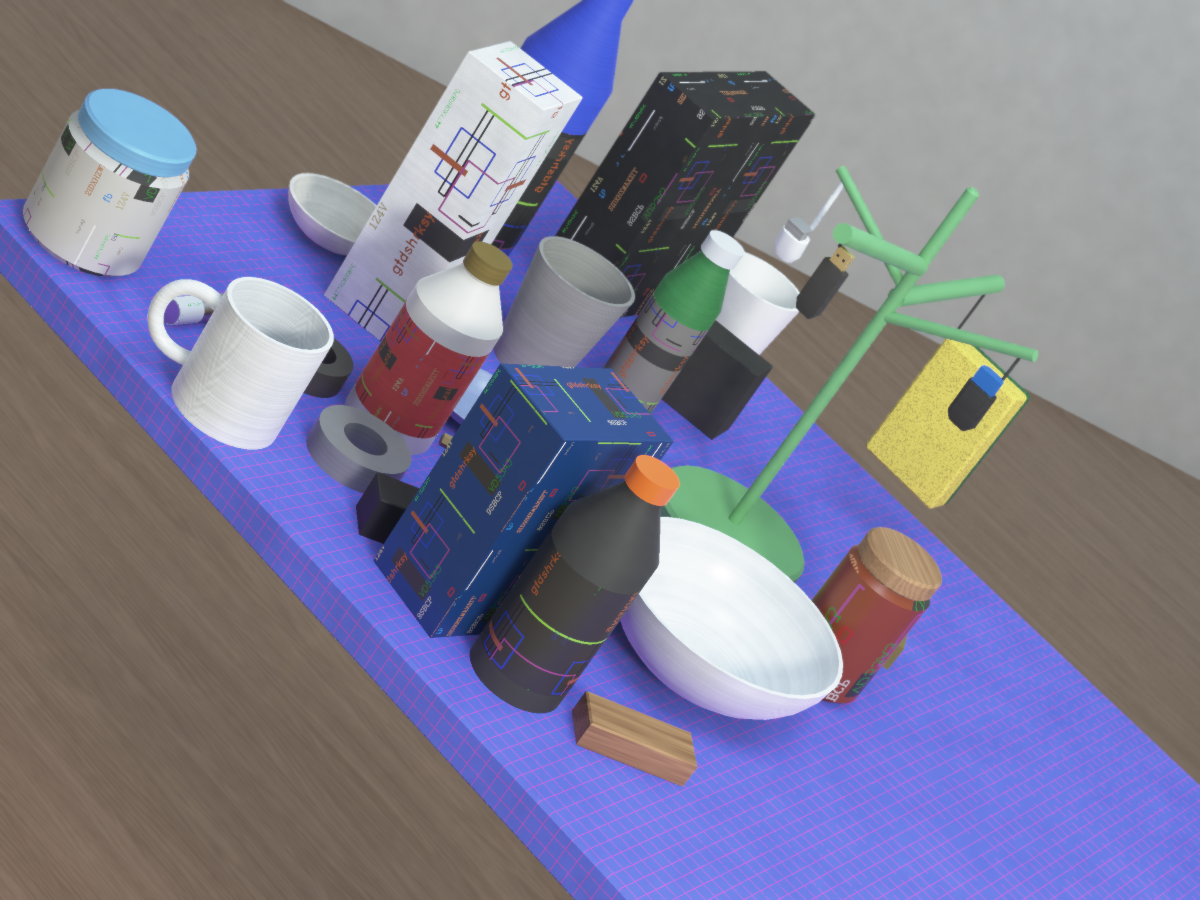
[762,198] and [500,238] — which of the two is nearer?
[500,238]

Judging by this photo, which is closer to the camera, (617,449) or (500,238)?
(617,449)

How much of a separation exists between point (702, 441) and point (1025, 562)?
2569 mm

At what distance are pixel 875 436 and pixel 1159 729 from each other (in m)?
2.407

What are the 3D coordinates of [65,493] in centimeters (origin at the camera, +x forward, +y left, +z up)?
(300.9, 65.0, -5.3)

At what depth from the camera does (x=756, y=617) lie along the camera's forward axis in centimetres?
169.0

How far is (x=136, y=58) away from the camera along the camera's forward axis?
13.336 feet

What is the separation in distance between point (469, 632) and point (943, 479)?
1.626 ft

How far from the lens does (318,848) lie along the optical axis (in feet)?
8.991

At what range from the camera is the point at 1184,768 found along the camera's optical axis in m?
4.080

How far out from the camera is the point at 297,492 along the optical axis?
1.552m

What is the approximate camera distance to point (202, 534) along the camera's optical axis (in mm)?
3096

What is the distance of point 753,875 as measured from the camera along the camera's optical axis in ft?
4.886

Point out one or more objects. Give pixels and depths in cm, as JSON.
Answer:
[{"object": "cube", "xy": [383, 506], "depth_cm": 154.1}, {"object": "bottle", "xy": [435, 347], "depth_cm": 161.6}]

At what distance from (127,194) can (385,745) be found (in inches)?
57.58

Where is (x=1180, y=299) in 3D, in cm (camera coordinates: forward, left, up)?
(498.6, -117.0, 30.3)

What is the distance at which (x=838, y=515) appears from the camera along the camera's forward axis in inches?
76.72

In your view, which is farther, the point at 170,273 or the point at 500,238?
the point at 500,238
